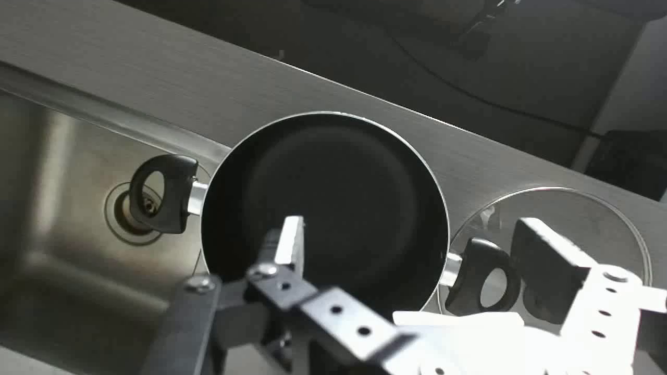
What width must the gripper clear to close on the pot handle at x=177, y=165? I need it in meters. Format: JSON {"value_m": 0.062}
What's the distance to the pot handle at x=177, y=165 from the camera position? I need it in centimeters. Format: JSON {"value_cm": 37.9}
